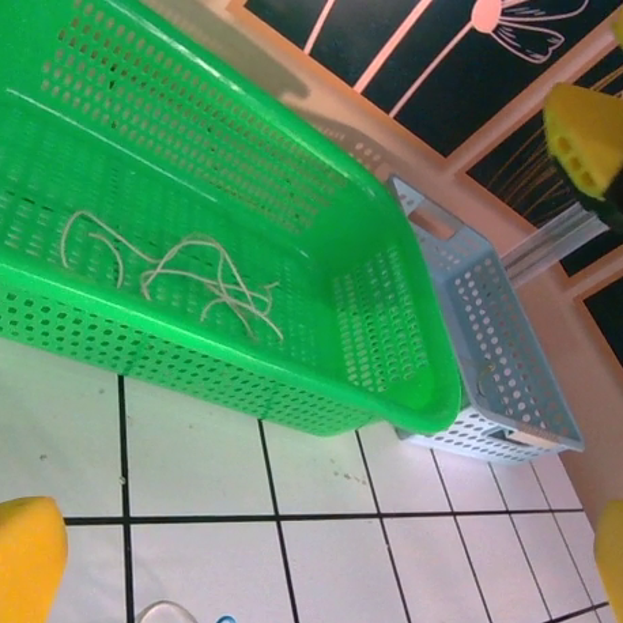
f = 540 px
- lateral delta fingertips to the green basket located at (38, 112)
Use centimetres. Round it. Return JSON. Positive means right.
- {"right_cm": -20}
- how much further does the gripper need to advance to be level with the green basket
Use centimetres. Round it. Return JSON.
- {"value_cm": 33}
